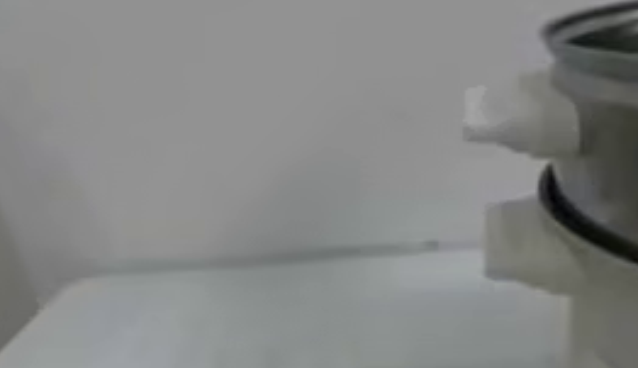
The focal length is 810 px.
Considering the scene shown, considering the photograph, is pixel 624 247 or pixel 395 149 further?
pixel 395 149

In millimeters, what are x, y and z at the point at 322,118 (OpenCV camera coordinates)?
(5, -58, 723)

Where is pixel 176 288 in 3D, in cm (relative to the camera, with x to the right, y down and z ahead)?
(-12.7, 9.5, 73.1)

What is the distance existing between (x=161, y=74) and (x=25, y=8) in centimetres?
13.4

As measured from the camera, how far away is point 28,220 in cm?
79.6

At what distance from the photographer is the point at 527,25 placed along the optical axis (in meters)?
0.673

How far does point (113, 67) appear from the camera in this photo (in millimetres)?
738

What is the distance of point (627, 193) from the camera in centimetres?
28.9

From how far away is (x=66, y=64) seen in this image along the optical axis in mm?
744

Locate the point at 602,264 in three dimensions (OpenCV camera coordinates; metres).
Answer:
(0.109, 0.031, 0.302)

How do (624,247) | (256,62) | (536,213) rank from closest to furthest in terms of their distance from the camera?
(624,247)
(536,213)
(256,62)

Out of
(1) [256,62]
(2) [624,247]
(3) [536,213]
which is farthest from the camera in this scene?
(1) [256,62]

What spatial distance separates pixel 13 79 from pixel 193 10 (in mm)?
185

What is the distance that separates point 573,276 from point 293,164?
433 mm

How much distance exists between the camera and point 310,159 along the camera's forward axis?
0.736 meters

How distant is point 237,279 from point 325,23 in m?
0.240

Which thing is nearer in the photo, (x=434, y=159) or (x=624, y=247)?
(x=624, y=247)

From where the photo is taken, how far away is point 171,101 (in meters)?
0.740

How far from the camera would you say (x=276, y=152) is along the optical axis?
0.738 metres

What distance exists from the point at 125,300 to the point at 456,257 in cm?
29.6

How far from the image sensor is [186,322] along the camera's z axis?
655mm

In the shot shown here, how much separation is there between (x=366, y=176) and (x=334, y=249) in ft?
0.253
